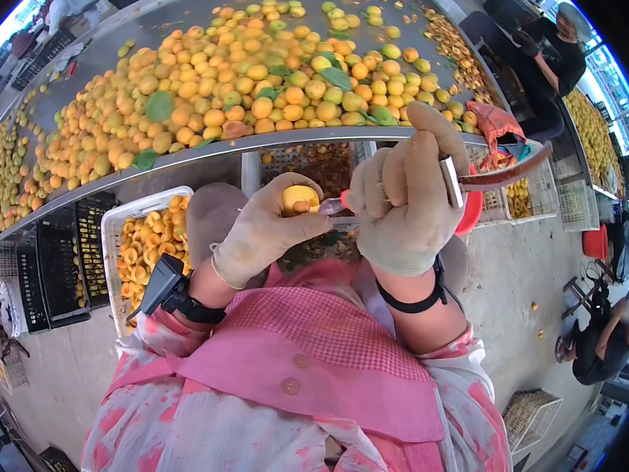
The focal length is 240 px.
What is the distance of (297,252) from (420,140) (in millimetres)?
729

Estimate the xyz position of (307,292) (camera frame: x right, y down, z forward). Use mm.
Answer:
(-9, 76, 317)

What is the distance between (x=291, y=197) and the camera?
25.6 centimetres

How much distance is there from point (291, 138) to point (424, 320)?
0.361 m

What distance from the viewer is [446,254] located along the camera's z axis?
14.55 inches

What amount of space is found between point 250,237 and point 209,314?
0.347 ft

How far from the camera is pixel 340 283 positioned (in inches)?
18.16

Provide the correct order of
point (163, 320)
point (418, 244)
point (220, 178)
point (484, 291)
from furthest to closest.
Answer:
point (484, 291) → point (220, 178) → point (163, 320) → point (418, 244)

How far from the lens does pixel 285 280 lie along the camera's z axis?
0.484 metres

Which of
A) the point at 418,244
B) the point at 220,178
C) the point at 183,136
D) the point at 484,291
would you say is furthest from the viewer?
the point at 484,291

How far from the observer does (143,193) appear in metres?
0.821

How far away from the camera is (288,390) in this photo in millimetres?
174

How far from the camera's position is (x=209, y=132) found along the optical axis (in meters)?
0.421

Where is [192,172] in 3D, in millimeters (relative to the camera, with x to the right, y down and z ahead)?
(-439, -240, 785)

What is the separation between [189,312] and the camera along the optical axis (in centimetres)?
23.4

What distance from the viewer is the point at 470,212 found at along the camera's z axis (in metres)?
0.681

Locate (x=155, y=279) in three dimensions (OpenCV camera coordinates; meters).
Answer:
(-0.163, 0.043, 0.208)

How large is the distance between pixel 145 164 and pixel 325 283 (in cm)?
44.1

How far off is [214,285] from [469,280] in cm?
106.0

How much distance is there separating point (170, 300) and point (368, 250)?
0.667 feet

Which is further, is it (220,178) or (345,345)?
(220,178)

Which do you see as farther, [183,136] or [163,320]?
[183,136]
